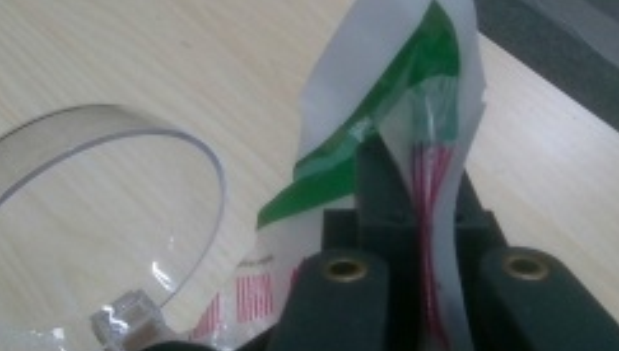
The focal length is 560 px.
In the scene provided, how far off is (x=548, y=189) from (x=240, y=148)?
210 mm

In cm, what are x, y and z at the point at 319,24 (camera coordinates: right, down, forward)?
(0.9, -11.9, 42.8)

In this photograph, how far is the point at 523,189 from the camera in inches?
14.52

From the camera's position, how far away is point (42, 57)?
1.210ft

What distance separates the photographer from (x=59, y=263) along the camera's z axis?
297mm

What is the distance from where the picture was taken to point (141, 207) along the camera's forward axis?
12.73 inches

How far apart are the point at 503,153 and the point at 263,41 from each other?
192mm

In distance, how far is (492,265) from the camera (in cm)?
6.9

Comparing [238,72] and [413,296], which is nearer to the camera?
[413,296]

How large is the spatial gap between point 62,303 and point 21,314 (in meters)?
0.018

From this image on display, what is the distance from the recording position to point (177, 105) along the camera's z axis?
365mm

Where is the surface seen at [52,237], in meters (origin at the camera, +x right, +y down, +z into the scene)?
(-0.135, 0.032, 0.304)

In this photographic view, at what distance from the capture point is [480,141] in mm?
387

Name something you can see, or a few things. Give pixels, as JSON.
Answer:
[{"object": "clear round plastic container", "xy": [70, 237]}]

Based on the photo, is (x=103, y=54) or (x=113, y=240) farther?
(x=103, y=54)

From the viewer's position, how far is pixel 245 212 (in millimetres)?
329

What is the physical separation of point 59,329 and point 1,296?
0.138m

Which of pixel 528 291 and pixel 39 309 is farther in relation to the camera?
pixel 39 309
